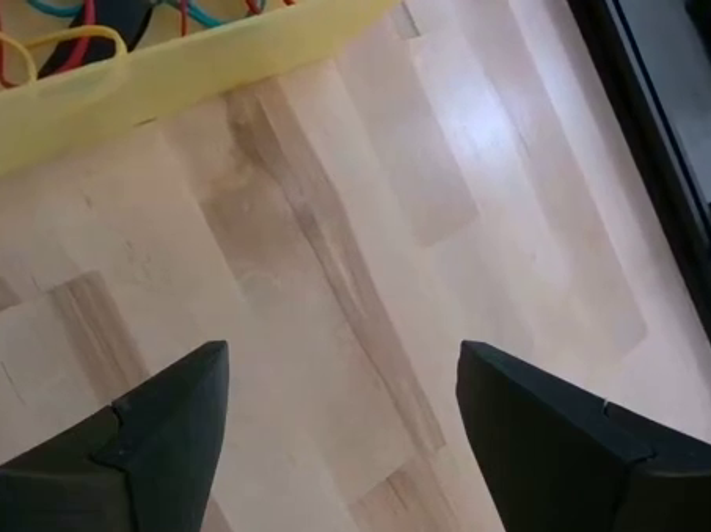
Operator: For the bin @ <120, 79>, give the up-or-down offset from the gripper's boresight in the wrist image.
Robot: Aligning the fingers with the bin @ <120, 79>, as seen in the wrist camera, takes a vertical move of 5.9 cm up.
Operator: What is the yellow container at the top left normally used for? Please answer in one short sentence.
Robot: It is normally used for holding and storing loose items.
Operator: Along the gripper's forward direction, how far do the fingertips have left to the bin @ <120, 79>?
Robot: The approach depth from the fingertips to the bin @ <120, 79> is about 4.8 cm.
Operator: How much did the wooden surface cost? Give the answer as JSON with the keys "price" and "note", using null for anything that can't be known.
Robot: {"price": null, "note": "The photo can't show what the wooden surface cost."}
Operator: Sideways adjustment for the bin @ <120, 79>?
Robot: The side-to-side move that centers the gripper on the bin @ <120, 79> is 5.9 cm to the left.
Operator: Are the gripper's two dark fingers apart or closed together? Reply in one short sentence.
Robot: The two fingers are apart, with a gap between them.
